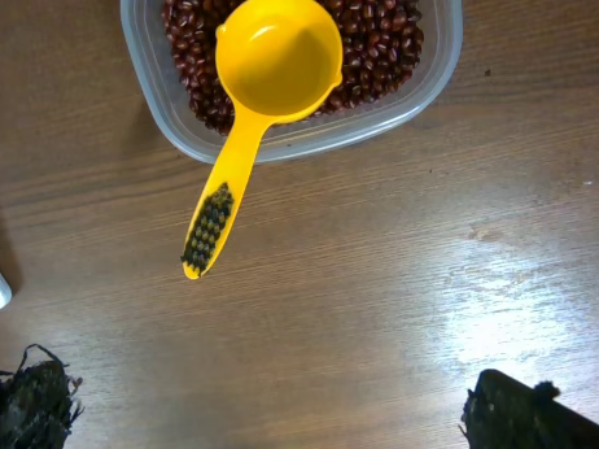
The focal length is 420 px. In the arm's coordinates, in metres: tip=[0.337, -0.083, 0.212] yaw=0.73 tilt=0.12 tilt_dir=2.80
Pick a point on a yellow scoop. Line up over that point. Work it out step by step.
Yellow scoop: pixel (279, 36)
Going straight down, the gripper lands at: (293, 185)
Offset right in the image: about -0.008 m
Offset up in the image: about 0.092 m
Image right, in the arm's axes = (cos(yaw), sin(yaw)) = (cos(0.73), sin(0.73)) = (0.745, 0.667)
Image up, in the arm's axes = (-sin(yaw), cos(yaw)) = (-0.667, 0.745)
Move = offset right * image right + offset up * image up = -0.008 * (0.745, 0.667) + 0.092 * (-0.667, 0.745) = (-0.067, 0.063) m
Goal = tip + move = (0.337, -0.083) + (-0.067, 0.063) = (0.270, -0.020) m
Length of the move = sqrt((-0.067)^2 + 0.063^2) = 0.092 m
Lined up to begin with (within 0.02 m)? 0.092 >= 0.02, so no
